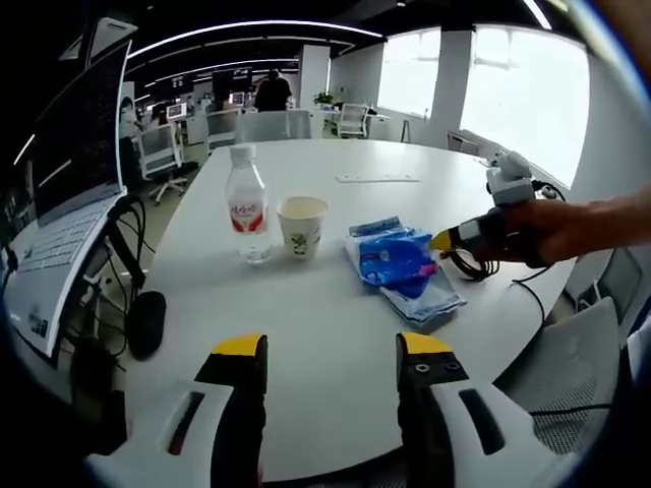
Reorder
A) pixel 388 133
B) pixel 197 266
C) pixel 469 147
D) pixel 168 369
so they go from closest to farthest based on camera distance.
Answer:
pixel 168 369, pixel 197 266, pixel 469 147, pixel 388 133

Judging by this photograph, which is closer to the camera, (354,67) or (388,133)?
(388,133)

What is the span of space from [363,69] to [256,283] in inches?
227.88

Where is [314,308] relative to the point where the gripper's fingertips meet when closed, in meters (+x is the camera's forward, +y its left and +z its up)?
(0.138, 0.020, -0.034)

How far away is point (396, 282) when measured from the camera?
289mm

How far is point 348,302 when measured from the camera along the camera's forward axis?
0.897ft

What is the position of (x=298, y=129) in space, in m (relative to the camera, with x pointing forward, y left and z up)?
(1.054, 0.185, 0.614)

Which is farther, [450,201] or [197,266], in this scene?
[450,201]

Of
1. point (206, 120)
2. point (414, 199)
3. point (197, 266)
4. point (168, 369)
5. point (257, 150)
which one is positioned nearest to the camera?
point (168, 369)

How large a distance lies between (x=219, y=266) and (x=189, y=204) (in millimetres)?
266

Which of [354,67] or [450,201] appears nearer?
[450,201]

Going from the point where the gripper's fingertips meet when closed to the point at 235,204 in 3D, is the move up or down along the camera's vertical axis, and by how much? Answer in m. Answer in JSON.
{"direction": "up", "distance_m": 0.097}

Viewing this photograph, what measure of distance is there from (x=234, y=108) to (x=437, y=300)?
103.88 inches

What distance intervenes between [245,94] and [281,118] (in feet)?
7.993

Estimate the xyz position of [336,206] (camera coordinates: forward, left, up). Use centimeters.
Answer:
(47.1, -0.9, 7.7)

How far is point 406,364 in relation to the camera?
7.8 centimetres

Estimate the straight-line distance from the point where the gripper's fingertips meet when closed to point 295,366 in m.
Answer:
0.117

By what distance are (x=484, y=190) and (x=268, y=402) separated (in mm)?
979

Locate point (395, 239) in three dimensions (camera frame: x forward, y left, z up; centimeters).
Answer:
(31.3, -9.4, 0.4)

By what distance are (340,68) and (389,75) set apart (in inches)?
100.16

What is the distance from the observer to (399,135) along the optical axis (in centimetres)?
352.7

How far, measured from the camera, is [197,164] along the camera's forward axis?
8.612 feet

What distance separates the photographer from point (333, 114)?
312.3 centimetres

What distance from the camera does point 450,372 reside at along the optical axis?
67mm

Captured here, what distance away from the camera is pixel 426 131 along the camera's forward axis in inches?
114.83

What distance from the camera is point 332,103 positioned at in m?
3.176

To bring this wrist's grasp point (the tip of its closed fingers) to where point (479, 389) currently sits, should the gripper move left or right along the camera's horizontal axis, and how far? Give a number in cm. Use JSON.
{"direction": "right", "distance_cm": 5.6}
